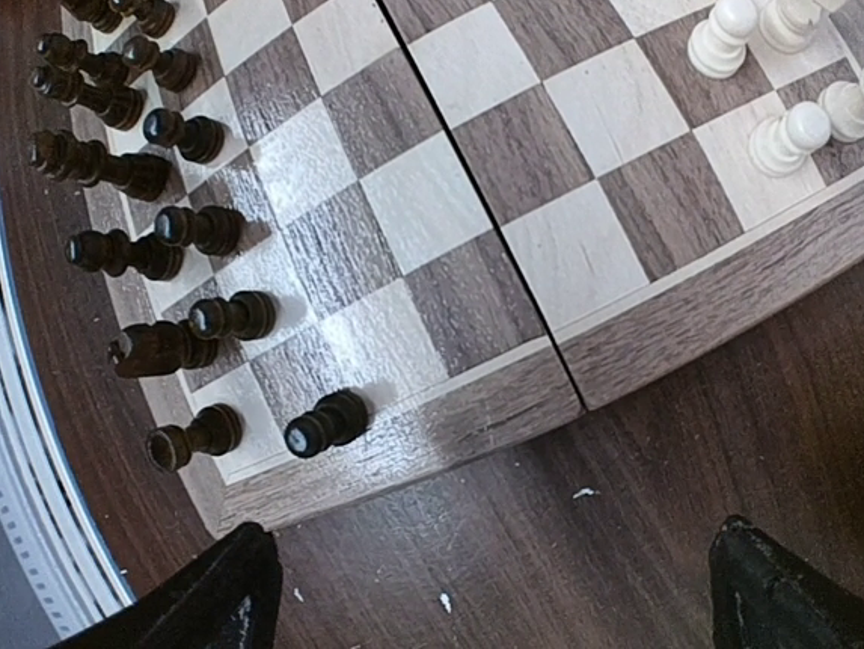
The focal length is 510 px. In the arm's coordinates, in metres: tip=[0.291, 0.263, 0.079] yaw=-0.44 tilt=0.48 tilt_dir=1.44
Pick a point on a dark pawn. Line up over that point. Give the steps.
Dark pawn: pixel (337, 421)
Spot straight below the gripper: (524, 458)
Offset right in the picture: about -0.046 m
Offset up in the picture: about 0.020 m
Picture right, in the arm's axes = (cos(yaw), sin(yaw)) = (cos(-0.44), sin(-0.44)) = (0.905, -0.426)
Picture up, in the arm's axes = (-sin(yaw), cos(yaw)) = (0.426, 0.905)
Move = offset right * picture right + offset up * picture up = -0.046 * (0.905, -0.426) + 0.020 * (0.426, 0.905) = (-0.033, 0.038) m
New position = tip + move = (0.291, 0.263) + (-0.033, 0.038) = (0.258, 0.301) m
Length of the move = sqrt((-0.033)^2 + 0.038^2) = 0.050 m
Already lined up (within 0.02 m)? 0.050 >= 0.02, so no
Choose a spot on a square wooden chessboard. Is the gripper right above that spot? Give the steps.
Square wooden chessboard: pixel (511, 215)
Spot straight below the gripper: (524, 458)
Offset right in the picture: about 0.000 m
Offset up in the picture: about 0.074 m
Picture right, in the arm's axes = (cos(yaw), sin(yaw)) = (cos(-0.44), sin(-0.44)) = (0.905, -0.426)
Picture up, in the arm's axes = (-sin(yaw), cos(yaw)) = (0.426, 0.905)
Move = offset right * picture right + offset up * picture up = 0.000 * (0.905, -0.426) + 0.074 * (0.426, 0.905) = (0.032, 0.067) m
New position = tip + move = (0.291, 0.263) + (0.032, 0.067) = (0.323, 0.330) m
Length of the move = sqrt(0.032^2 + 0.067^2) = 0.074 m
Lined up (within 0.02 m)? 0.074 >= 0.02, so no
